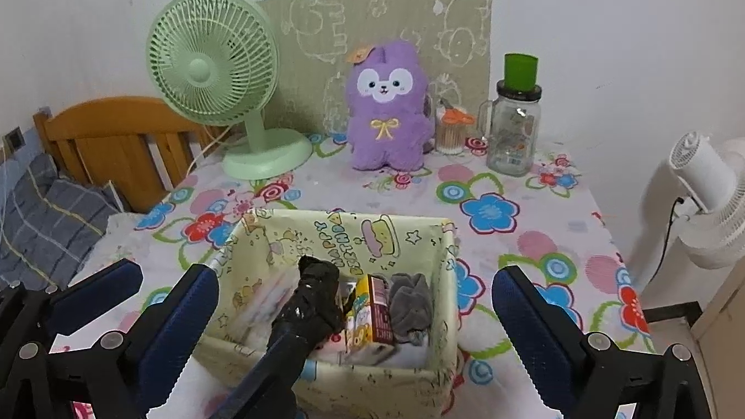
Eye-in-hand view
left or right: which way should the green desk fan move to be centred horizontally in the shot?

right

To end up at the green desk fan, should the purple plush be nudged left or right?

left

Is the purple plush narrow enough to fit between the fingers when they open to 100 millimetres? (Y/N)

N

